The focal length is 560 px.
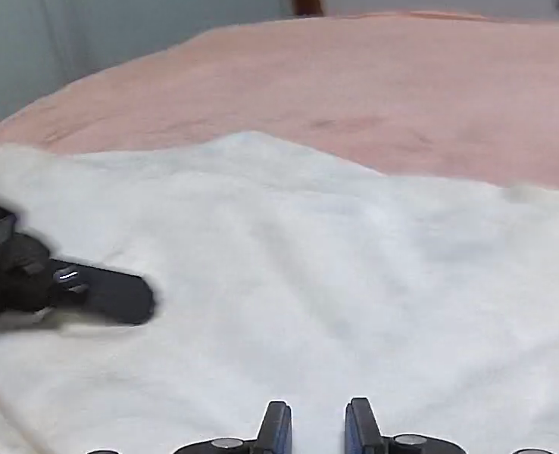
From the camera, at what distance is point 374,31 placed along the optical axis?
660 mm

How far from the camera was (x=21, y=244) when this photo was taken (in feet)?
0.574

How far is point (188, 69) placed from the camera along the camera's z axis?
647mm

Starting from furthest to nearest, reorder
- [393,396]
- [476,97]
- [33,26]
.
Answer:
[33,26] → [476,97] → [393,396]

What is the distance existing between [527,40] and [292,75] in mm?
256

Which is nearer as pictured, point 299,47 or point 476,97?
point 476,97

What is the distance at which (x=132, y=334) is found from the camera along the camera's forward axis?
19.4cm

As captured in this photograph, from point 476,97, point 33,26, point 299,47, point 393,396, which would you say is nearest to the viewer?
point 393,396

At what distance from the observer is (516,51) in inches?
20.31

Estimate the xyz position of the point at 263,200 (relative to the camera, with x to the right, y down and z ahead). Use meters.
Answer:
(-0.007, -0.012, 0.249)

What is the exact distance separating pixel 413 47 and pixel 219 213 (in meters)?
0.407

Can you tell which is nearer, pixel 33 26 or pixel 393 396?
pixel 393 396

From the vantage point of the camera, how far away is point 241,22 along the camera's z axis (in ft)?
4.940

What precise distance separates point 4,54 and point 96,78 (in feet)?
1.387

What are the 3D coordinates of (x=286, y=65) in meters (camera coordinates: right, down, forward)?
(0.006, -0.169, 0.573)

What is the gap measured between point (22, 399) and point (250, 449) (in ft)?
0.297

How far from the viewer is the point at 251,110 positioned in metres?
0.470

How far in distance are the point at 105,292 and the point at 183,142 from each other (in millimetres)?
256

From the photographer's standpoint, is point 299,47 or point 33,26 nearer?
point 299,47

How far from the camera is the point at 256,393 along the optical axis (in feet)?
0.505

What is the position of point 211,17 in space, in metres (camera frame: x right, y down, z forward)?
(-0.184, -0.556, 1.418)

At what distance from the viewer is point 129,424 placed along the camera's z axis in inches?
5.66
